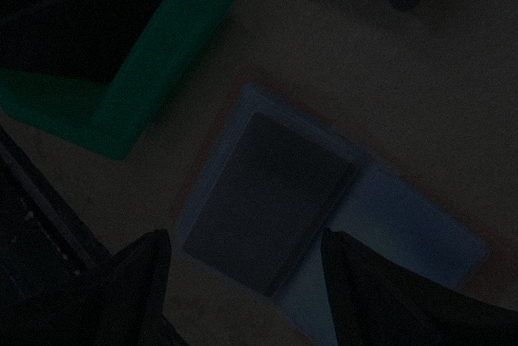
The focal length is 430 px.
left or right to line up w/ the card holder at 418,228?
Right

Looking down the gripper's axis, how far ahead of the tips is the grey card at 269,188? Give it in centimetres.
4.5 centimetres

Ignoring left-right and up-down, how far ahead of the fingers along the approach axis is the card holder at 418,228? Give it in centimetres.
1.8 centimetres

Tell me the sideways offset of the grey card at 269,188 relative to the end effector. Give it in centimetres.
Right 1.0 centimetres

